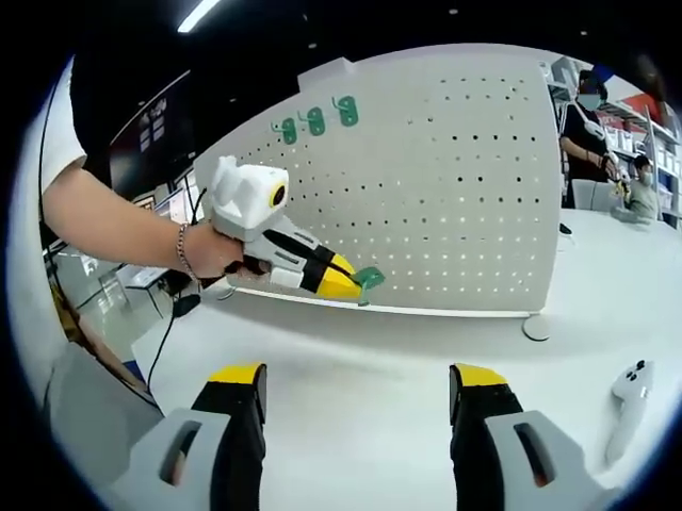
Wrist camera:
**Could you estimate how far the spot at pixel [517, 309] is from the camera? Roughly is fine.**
About 27 cm.

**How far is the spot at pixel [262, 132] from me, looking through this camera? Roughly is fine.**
About 32 cm.

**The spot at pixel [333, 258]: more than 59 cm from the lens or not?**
Nope.

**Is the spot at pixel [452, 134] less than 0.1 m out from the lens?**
Nope.

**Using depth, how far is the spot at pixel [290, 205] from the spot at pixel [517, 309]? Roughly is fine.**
About 40 cm.

